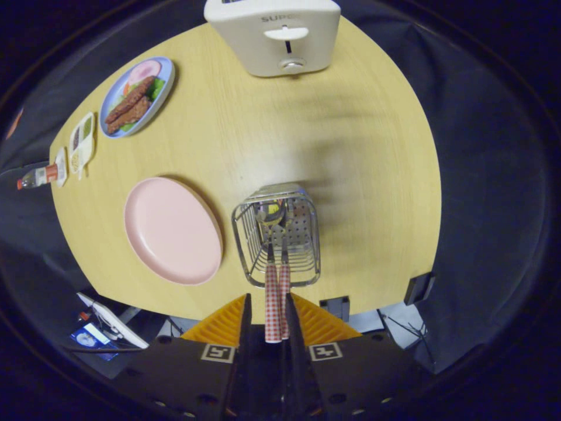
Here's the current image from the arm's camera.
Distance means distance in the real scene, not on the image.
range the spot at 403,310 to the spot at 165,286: 167.1 centimetres
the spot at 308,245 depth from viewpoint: 27.4 centimetres
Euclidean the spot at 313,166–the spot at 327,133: 5.9 centimetres
